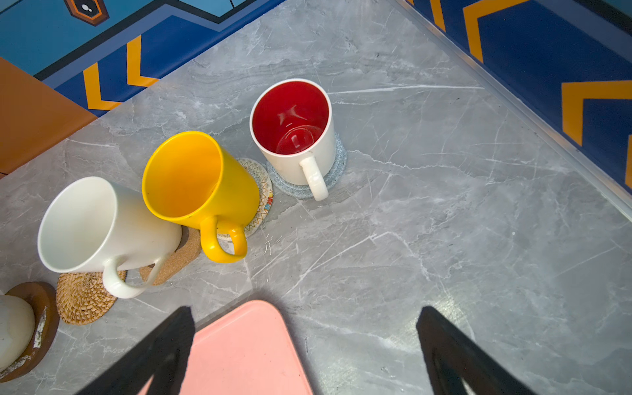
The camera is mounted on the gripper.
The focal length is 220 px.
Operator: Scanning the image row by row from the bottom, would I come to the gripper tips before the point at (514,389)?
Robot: no
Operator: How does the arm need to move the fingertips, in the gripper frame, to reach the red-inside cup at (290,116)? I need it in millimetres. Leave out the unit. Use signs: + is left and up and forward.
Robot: [18, 43, 214]
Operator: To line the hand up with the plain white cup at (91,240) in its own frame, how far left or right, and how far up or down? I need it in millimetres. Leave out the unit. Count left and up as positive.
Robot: [226, -61]
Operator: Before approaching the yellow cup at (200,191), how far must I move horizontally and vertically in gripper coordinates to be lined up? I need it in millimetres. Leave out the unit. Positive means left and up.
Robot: [129, -36]
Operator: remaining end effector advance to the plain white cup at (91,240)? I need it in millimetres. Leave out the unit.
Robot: 127
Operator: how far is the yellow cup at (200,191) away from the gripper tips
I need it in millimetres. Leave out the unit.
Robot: 227
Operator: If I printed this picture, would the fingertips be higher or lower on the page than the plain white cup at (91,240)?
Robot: lower
